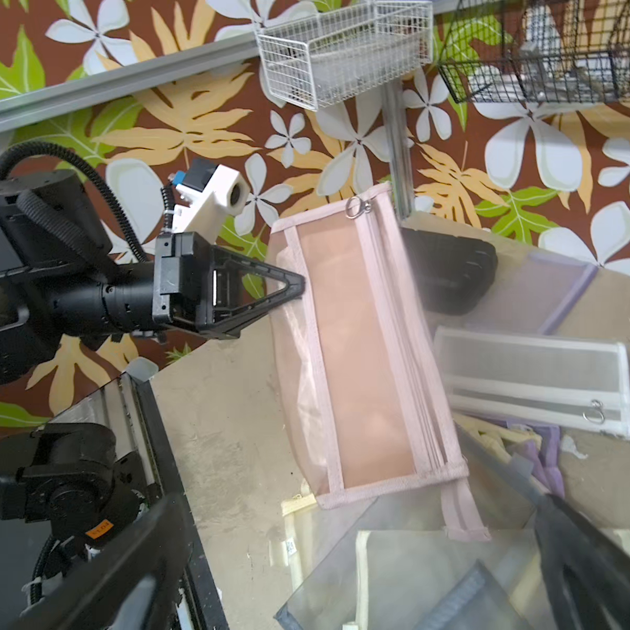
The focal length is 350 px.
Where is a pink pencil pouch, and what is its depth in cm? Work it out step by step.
Position in the image: (373, 436)
Opposite edges: (283, 404), (434, 361)
Size in pixels = √((434 − 283)² + (404 − 361)²) = 157 px
Actual size ≈ 12.3 cm
Depth = focal length × actual size ÷ size in pixels = 350 × 12.3 ÷ 157 = 27.4 cm
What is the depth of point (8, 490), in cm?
31.9
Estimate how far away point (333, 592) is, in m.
0.338
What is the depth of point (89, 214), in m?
0.268
